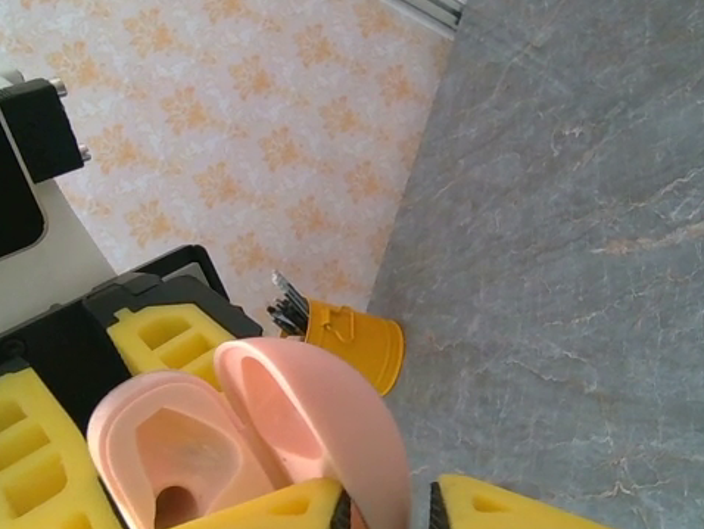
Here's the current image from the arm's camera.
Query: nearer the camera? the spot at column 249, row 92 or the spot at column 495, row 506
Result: The spot at column 495, row 506
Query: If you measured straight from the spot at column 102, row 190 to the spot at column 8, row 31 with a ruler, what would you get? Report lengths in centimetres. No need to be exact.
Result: 19 centimetres
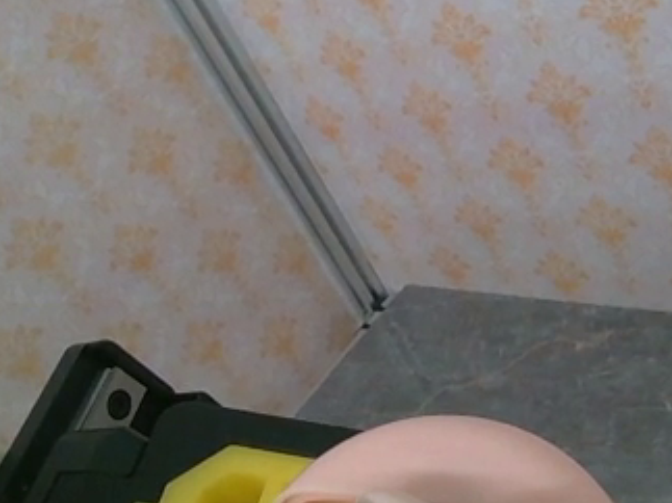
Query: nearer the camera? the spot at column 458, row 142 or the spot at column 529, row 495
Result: The spot at column 529, row 495
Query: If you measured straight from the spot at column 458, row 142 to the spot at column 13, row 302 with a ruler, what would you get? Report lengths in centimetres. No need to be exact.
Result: 41 centimetres
